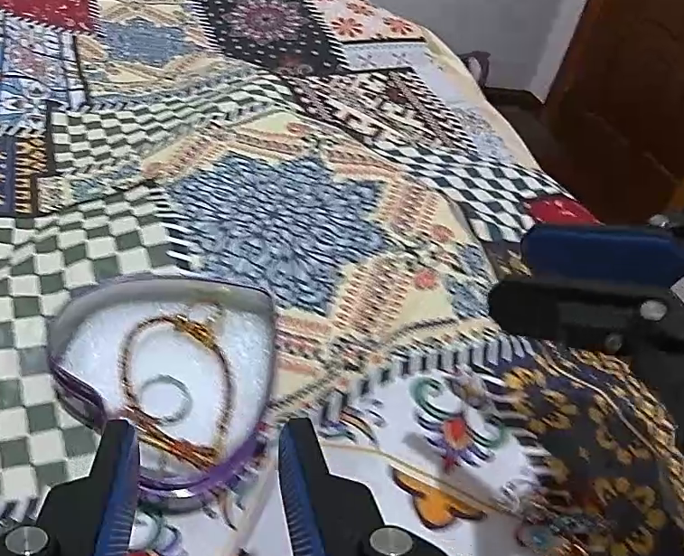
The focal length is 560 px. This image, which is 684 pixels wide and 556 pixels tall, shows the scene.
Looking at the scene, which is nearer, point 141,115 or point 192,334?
point 192,334

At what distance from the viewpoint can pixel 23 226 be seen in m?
0.296

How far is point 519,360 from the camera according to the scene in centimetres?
27.3

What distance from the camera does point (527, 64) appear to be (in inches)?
82.65

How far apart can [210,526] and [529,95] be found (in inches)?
92.71

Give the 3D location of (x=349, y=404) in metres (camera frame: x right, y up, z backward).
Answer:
(0.004, -0.053, -0.232)

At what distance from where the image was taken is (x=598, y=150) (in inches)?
75.58

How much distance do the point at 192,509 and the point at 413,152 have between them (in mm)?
326

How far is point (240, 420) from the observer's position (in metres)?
0.209

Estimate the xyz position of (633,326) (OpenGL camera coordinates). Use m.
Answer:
(0.077, -0.011, -0.129)

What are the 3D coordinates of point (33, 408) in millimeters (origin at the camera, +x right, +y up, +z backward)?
(-134, -58, -214)

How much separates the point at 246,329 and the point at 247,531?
0.087 m

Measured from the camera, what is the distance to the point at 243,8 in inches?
26.11

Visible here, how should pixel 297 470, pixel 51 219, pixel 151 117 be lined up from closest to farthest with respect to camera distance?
pixel 297 470
pixel 51 219
pixel 151 117

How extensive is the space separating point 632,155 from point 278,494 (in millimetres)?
1979

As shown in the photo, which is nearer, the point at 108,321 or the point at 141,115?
the point at 108,321

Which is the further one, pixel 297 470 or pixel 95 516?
pixel 297 470

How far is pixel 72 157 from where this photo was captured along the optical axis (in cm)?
37.9

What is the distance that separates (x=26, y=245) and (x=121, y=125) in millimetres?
187

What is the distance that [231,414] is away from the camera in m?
0.214

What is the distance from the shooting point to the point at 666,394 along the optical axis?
0.372 ft

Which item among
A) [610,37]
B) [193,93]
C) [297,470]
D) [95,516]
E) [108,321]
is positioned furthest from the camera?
[610,37]
